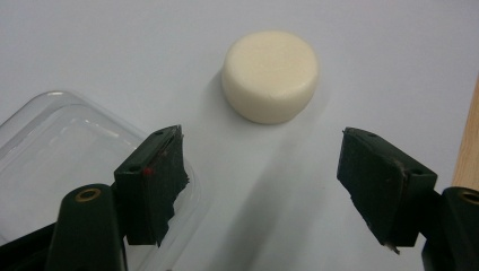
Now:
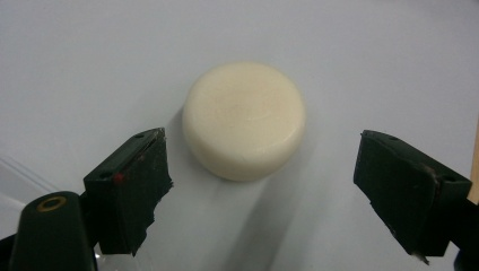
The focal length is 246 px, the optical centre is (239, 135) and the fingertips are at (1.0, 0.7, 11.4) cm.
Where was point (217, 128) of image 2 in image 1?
[250, 75]
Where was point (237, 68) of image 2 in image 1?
[265, 34]
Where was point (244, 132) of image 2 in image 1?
[271, 79]
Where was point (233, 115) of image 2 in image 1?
[262, 67]
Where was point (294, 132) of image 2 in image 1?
[310, 80]
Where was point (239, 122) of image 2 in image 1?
[267, 72]
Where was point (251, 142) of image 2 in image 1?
[276, 86]
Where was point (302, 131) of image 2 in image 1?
[316, 79]
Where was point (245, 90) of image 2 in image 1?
[272, 50]
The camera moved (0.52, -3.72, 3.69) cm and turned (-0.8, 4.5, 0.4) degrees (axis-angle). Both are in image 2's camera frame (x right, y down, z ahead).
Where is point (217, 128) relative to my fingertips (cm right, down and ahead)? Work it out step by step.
In image 1: (250, 75)
Lens distortion: small
With the camera's turn undone = (250, 75) rotated by (0.8, -4.5, -0.4) degrees = (230, 71)
Parallax in y = 71 - 128 = -57 px
Pixels from centre = 71 - 135 = -64 px
Depth = (focal length · move down - pixels from centre · move ahead) / parallax = (246 · (-3.72) - (-64) · 3.69) / (-57) = (-915.12 - (-236.16)) / (-57) = -678.96 / (-57) = 11.9 cm
Right of the camera = (x - centre x) · depth / focal length = (217 - 239) · 11.9 / 246 = -1.1 cm
Down from the camera = (y - centre y) · depth / focal length = (128 - 135) · 11.9 / 246 = -0.3 cm
Offset = (right, down, depth) - fingertips = (-1.1, -0.3, 11.9) - (1.0, 0.7, 11.4) = (-2.1, -1.0, 0.5) cm
Between the fingers? maybe
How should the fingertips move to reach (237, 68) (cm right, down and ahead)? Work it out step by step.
In image 1: (265, 34)
Lens distortion: small
With the camera's turn undone = (265, 34) rotated by (0.8, -4.5, -0.4) degrees = (245, 30)
Parallax in y = 30 - 68 = -38 px
Pixels from centre = 30 - 135 = -105 px
Depth = (focal length · move down - pixels from centre · move ahead) / parallax = (246 · (-3.72) - (-105) · 3.69) / (-38) = (-915.12 - (-387.45)) / (-38) = -527.67 / (-38) = 13.9 cm
Right of the camera = (x - centre x) · depth / focal length = (237 - 239) · 13.9 / 246 = -0.1 cm
Down from the camera = (y - centre y) · depth / focal length = (68 - 135) · 13.9 / 246 = -3.8 cm
Offset = (right, down, depth) - fingertips = (-0.1, -3.8, 13.9) - (1.0, 0.7, 11.4) = (-1.1, -4.5, 2.5) cm
Between the fingers? no
